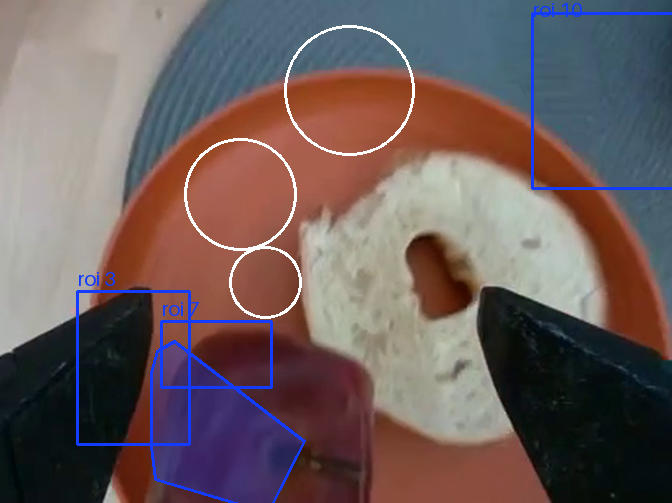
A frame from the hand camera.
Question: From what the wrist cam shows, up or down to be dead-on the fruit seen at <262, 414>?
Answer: down

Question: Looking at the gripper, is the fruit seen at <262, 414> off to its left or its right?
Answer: left

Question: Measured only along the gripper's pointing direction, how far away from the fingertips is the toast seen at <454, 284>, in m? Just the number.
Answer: 0.082

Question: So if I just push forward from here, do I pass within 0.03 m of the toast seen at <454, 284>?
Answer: no

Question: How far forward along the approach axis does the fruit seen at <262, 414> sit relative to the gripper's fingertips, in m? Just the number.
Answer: 0.008

